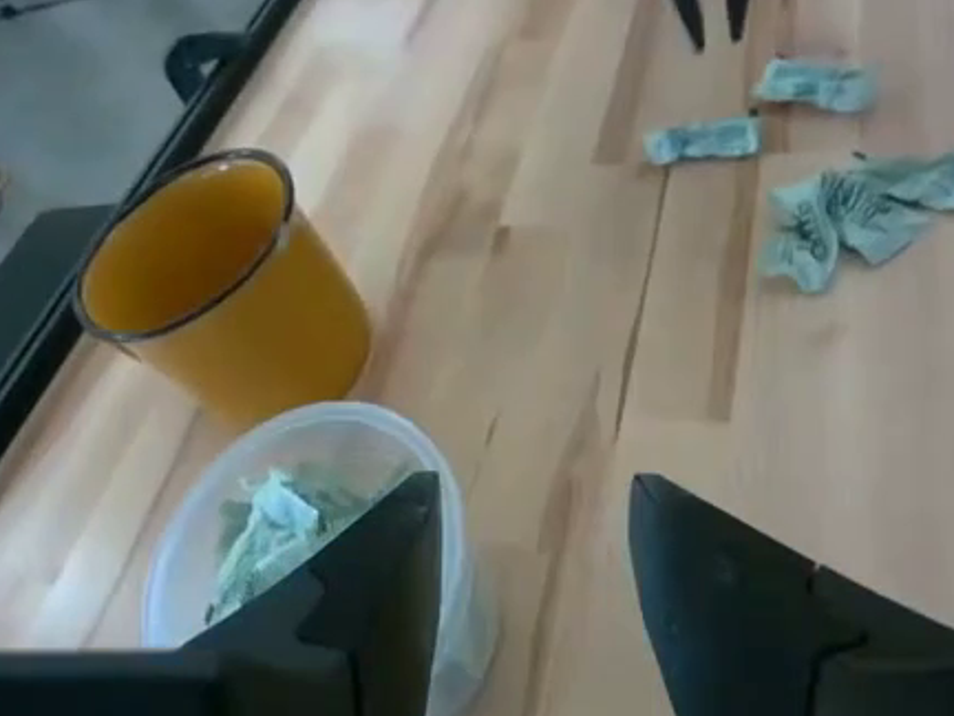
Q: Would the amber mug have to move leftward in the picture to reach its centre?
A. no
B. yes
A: A
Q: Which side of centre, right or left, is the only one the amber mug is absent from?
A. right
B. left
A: A
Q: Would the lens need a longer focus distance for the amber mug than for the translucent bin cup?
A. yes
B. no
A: A
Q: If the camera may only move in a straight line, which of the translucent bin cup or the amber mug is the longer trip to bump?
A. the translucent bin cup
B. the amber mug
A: B
